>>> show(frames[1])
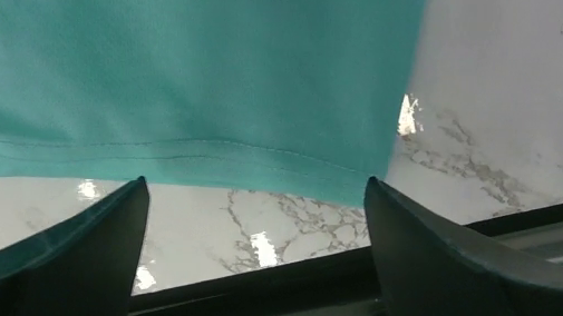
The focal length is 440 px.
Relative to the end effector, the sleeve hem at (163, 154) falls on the left.
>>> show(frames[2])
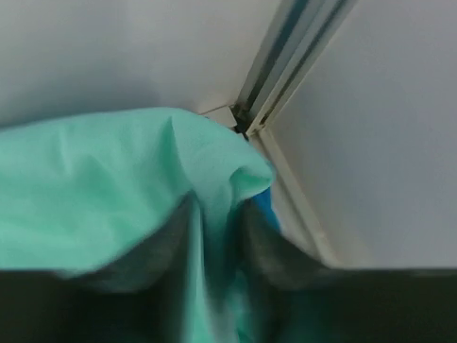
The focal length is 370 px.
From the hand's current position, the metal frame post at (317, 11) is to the right.
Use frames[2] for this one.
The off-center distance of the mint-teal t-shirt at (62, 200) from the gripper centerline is 8.1 cm to the left.
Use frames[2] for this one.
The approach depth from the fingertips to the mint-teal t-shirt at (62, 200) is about 2.6 cm.
